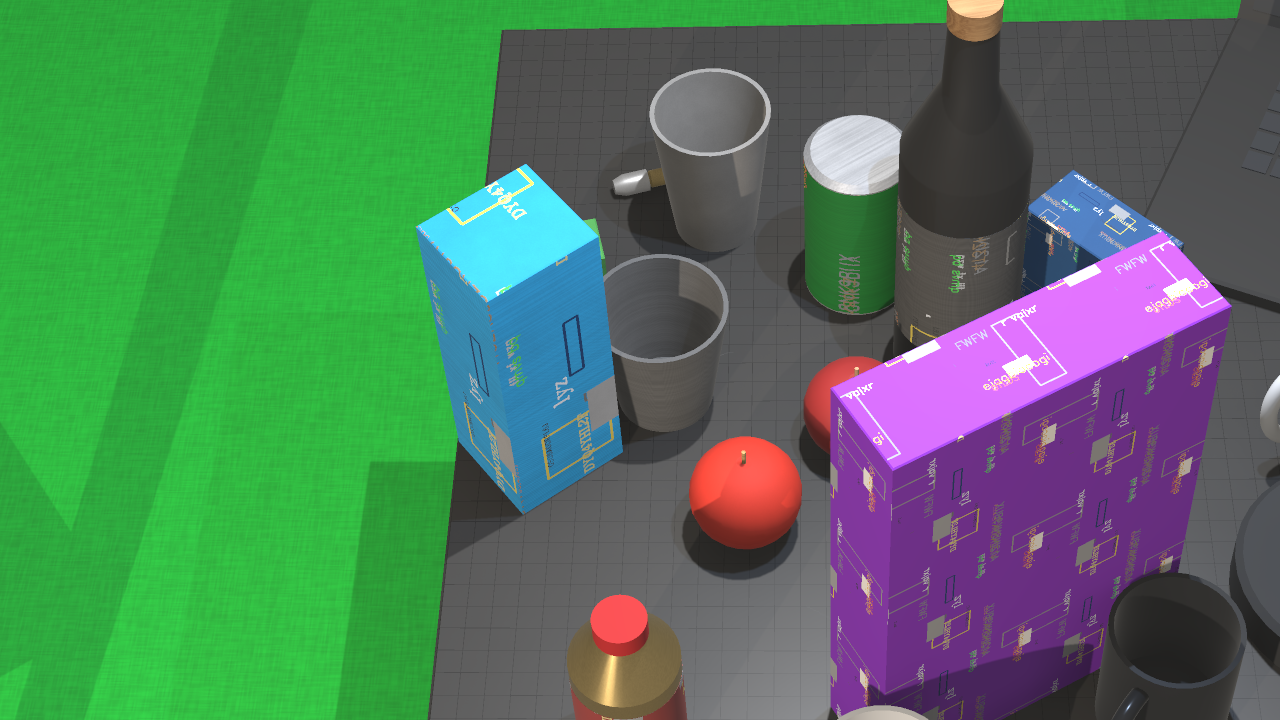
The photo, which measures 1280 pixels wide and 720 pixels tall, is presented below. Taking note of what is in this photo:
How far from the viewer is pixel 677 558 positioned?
57.19 inches

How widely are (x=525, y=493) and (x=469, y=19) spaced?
149.3cm

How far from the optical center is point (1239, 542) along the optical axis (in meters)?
1.397

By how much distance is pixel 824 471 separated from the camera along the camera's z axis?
1.485m

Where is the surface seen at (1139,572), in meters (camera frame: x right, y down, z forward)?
(0.271, 0.115, 1.325)

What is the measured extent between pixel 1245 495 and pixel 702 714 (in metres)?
0.354

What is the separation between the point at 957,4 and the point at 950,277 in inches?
7.44

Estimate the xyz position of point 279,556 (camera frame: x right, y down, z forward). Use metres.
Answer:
(-0.356, 0.194, 2.416)

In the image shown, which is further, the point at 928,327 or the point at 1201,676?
the point at 928,327

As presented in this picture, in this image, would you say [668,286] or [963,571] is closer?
[963,571]

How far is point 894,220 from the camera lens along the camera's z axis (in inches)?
58.84

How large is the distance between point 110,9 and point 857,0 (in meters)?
0.889

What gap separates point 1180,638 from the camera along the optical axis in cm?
136.8

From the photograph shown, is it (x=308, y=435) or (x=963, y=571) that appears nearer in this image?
(x=963, y=571)

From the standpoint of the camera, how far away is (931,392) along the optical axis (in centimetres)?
114.6

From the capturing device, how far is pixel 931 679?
1.292 meters

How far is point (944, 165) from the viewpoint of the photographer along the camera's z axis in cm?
136.3
